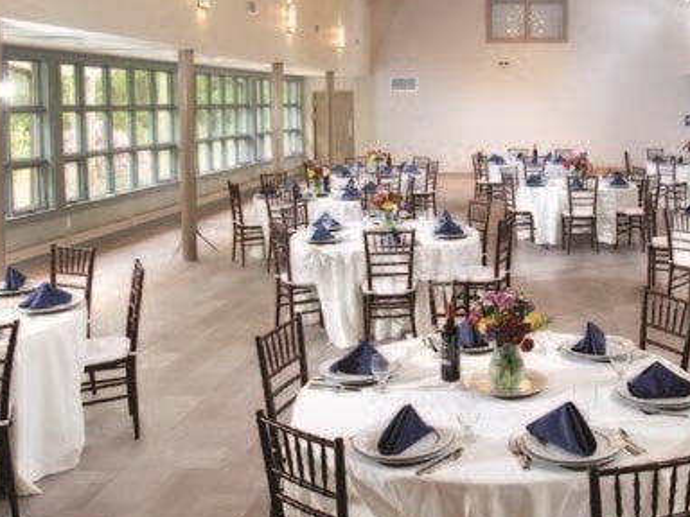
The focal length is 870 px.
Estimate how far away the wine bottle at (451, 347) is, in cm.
366.0
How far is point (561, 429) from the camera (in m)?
2.996
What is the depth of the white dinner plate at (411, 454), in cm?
302.3
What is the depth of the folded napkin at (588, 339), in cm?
401.2
